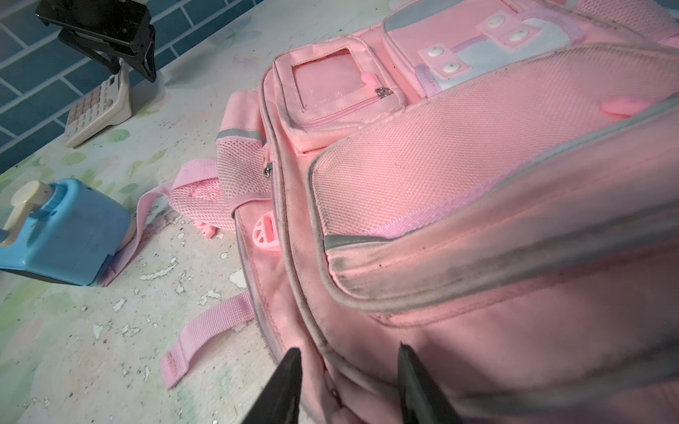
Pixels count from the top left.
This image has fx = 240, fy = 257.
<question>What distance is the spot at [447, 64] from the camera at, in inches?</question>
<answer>8 in</answer>
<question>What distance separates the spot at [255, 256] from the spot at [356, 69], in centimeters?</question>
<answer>21 cm</answer>
